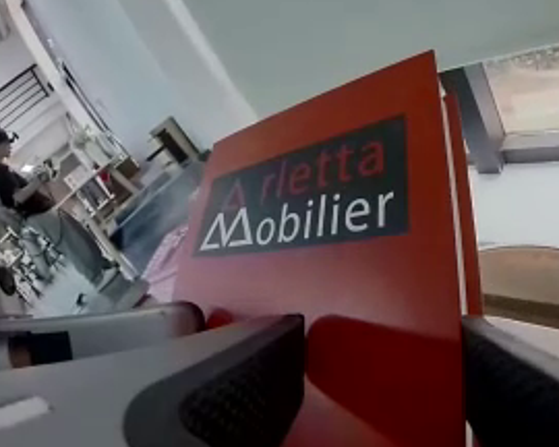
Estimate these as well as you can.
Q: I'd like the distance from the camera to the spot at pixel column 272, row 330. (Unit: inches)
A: Depth: 4 inches.
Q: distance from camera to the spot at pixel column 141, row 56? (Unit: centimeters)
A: 122 centimeters, roughly.
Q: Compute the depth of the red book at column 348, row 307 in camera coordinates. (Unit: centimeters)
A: About 12 centimeters.
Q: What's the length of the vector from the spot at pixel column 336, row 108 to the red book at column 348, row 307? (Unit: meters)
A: Just about 0.09 meters.
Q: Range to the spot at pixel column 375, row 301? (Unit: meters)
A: It's roughly 0.11 meters from the lens.
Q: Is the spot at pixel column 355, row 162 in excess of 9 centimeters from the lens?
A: Yep.
